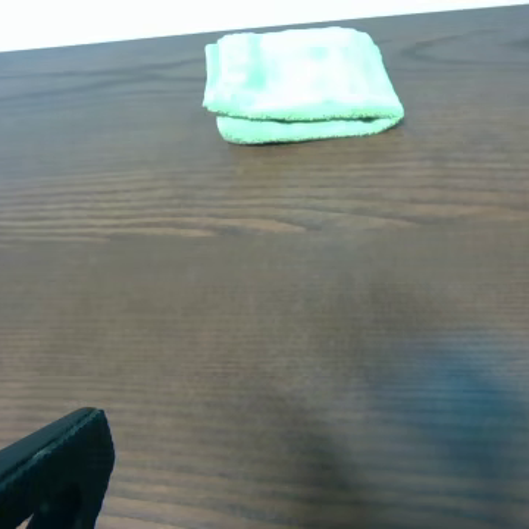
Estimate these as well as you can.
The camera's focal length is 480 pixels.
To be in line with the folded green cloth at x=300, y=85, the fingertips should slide 2.0 cm to the left.
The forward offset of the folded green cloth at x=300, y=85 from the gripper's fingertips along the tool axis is 33.0 cm.
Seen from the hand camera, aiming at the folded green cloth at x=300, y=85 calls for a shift up.
